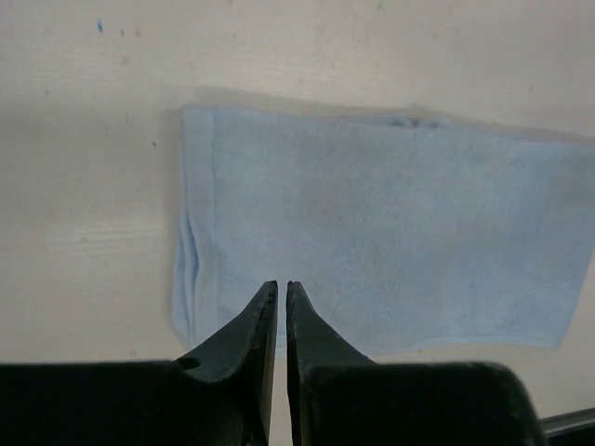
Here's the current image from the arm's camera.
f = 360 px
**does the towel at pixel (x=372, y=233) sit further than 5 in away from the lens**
Yes

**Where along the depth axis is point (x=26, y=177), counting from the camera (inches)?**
About 7.8 in

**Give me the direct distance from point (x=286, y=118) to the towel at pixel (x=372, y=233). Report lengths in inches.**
About 4.0 in

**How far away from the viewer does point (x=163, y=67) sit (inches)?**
About 7.8 in

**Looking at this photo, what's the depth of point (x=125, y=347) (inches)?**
About 9.6 in

